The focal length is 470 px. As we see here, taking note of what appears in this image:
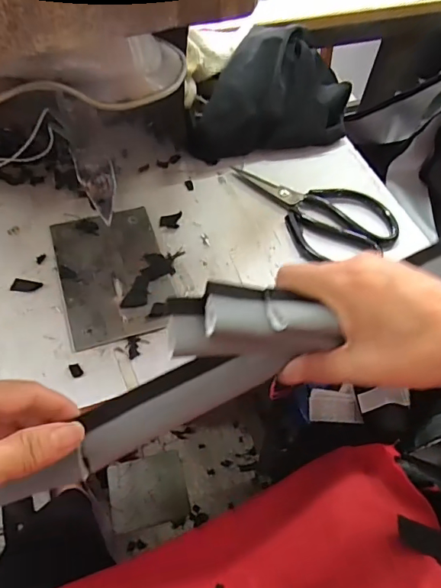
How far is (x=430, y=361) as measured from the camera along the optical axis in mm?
252

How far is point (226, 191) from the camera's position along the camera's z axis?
490 millimetres

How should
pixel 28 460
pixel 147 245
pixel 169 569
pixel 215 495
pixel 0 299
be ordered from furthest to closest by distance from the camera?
pixel 215 495 > pixel 169 569 > pixel 147 245 > pixel 0 299 > pixel 28 460

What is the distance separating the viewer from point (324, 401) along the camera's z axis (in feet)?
1.995

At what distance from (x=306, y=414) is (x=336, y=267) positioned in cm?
39.2

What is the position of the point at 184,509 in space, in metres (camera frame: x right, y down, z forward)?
(-0.058, 0.344, 0.746)

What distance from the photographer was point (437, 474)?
506 millimetres

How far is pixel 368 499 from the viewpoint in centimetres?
48.9

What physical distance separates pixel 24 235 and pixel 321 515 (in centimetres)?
41.6

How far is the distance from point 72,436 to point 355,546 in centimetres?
34.6

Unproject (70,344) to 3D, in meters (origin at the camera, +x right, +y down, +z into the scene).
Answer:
(-0.122, 0.041, 0.380)

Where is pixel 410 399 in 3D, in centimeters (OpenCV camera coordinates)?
(22.6, 12.5, 55.7)

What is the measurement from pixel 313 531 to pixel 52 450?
13.57 inches

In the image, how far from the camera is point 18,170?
48.2 cm

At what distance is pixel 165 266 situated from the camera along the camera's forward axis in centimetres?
42.6

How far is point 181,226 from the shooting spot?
0.460 metres

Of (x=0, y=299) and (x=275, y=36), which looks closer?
(x=0, y=299)

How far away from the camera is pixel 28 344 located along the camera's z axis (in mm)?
378

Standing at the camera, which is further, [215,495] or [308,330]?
[215,495]

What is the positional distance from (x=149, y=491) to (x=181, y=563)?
0.277 metres

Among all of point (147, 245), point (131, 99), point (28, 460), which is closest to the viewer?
point (28, 460)

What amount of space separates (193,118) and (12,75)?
253 mm

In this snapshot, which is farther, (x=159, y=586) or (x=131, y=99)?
(x=159, y=586)
